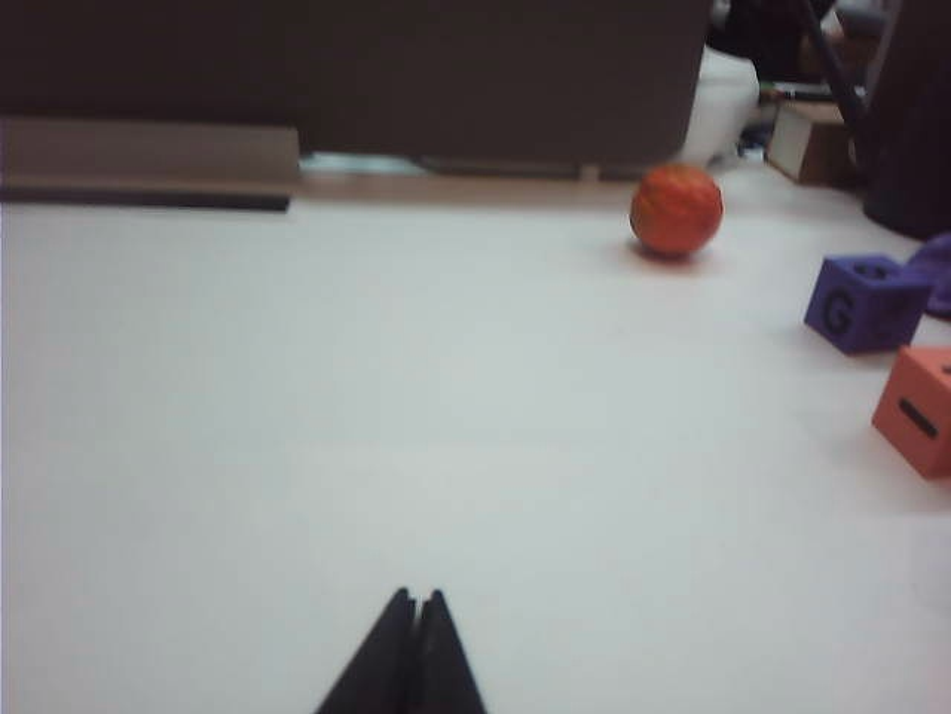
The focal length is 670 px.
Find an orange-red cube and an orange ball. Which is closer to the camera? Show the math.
Orange-red cube: pixel (919, 412), depth ≈ 36.4 cm
Orange ball: pixel (676, 210), depth ≈ 56.0 cm
Depths: 36.4 < 56.0
Answer: orange-red cube
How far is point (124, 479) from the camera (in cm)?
32.5
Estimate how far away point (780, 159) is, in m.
0.86
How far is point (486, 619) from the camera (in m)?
0.27
